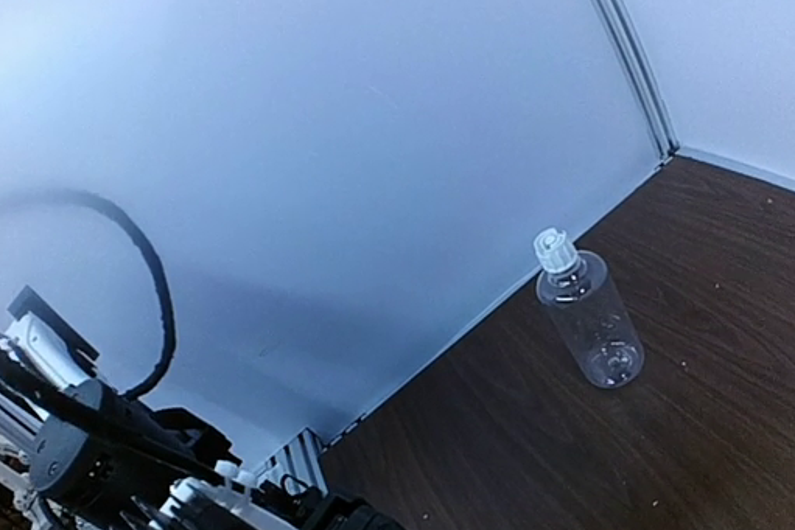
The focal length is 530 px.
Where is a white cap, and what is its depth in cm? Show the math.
Location: (556, 252)
Opposite edges: (544, 230), (565, 271)
Apparent size = √((565 − 544)² + (271 − 230)²) = 46 px
True size ≈ 4.0 cm
Distance = focal length × true size / apparent size = 530 × 4.0 / 46 = 46.1 cm
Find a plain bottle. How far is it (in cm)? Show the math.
Location: (576, 291)
Opposite edges: (556, 324), (614, 289)
Apparent size = √((614 − 556)² + (324 − 289)²) = 68 px
True size ≈ 6.3 cm
Distance = focal length × true size / apparent size = 530 × 6.3 / 68 = 49.1 cm
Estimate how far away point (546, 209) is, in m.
0.765
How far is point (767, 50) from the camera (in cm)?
48.9
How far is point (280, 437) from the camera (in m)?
0.725
